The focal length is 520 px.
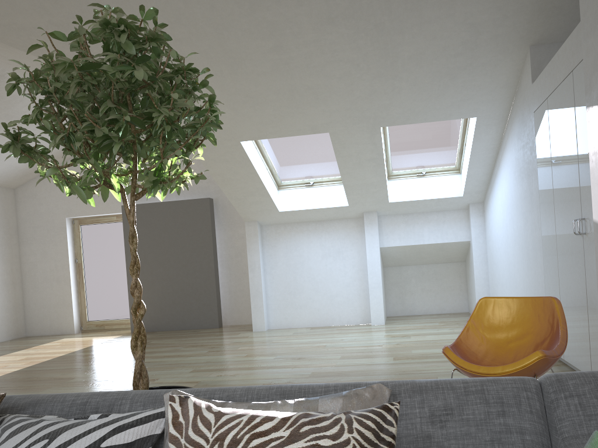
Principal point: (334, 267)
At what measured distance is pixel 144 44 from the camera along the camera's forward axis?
1.69 meters

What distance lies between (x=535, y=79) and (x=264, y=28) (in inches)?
97.3

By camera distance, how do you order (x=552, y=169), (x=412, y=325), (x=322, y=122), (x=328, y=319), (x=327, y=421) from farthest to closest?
(x=328, y=319) > (x=412, y=325) > (x=322, y=122) > (x=552, y=169) > (x=327, y=421)

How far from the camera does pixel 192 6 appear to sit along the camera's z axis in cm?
423

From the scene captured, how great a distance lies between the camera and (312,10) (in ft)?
14.1

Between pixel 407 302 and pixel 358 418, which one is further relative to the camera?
pixel 407 302

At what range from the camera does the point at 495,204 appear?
265 inches

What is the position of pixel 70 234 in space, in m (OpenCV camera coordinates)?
(-4.92, -0.61, 9.66)

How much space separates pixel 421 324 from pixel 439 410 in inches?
246

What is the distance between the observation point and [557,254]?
4.28 metres

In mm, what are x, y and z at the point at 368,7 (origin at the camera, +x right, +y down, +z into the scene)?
(279, -2142, 4270)

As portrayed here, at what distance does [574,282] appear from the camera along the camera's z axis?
390 cm

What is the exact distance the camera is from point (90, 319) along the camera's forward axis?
9.76m

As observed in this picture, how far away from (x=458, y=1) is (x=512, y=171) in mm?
2075

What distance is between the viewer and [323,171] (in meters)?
7.43

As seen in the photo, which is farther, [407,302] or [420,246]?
[407,302]

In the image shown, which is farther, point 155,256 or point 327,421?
point 155,256

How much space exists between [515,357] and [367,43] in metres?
3.05

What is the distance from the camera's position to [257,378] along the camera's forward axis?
4.76 m

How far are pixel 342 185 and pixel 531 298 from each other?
184 inches

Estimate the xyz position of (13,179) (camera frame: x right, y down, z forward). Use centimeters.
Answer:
(-576, -157, 929)

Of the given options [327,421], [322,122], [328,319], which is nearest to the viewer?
[327,421]

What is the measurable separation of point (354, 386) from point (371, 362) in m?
3.70
